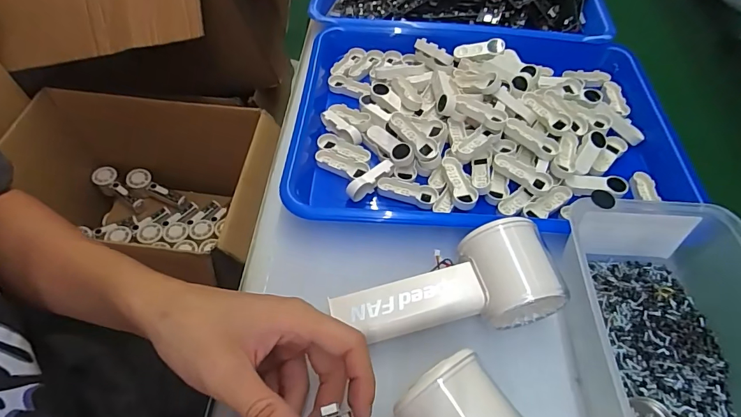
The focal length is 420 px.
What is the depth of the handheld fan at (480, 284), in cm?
27.2
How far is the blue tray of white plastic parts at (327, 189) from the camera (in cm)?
38.1
